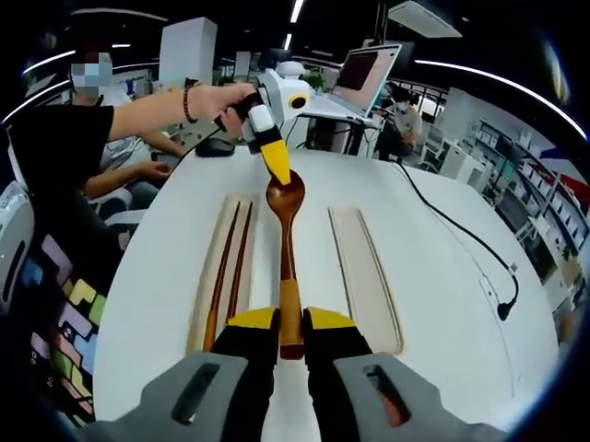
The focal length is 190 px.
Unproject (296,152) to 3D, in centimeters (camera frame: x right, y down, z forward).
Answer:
(0.8, -17.4, 47.3)

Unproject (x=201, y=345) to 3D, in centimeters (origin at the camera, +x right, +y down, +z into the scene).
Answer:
(-8.1, 11.0, 13.1)

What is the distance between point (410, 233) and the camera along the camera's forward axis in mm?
293

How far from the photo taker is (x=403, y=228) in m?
0.30

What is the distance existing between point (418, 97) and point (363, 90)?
4974 mm

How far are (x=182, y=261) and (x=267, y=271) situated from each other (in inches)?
3.93

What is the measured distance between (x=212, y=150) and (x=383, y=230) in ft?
1.26

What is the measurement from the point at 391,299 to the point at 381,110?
1826mm

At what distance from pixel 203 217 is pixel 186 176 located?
13.6 cm

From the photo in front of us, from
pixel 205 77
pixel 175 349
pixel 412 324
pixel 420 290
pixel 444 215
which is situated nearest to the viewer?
pixel 175 349

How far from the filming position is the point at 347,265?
0.746ft

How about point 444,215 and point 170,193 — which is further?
point 444,215

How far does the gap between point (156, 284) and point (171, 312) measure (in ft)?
0.13

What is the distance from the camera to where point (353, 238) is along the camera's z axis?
0.870 ft

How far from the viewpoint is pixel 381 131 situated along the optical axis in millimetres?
1827

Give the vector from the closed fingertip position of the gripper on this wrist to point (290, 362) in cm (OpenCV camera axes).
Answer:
(-1.3, 6.8, 0.9)

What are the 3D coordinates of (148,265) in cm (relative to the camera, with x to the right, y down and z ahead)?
(-17.0, 5.3, 17.9)

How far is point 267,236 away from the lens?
0.25 meters

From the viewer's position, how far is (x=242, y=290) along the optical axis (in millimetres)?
184

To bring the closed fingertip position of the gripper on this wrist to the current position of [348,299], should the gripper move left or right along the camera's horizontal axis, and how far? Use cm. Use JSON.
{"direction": "right", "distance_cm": 4.9}

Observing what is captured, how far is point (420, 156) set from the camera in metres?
1.88

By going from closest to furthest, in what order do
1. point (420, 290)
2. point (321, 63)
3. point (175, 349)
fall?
1. point (175, 349)
2. point (420, 290)
3. point (321, 63)

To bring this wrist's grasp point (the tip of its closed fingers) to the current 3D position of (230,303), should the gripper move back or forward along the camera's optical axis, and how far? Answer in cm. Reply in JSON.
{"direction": "forward", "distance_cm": 4.2}

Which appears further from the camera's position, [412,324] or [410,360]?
[412,324]

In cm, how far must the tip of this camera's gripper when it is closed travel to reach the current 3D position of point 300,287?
7.1

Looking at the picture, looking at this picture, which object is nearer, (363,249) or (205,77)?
(363,249)

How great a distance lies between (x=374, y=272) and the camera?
0.735 feet
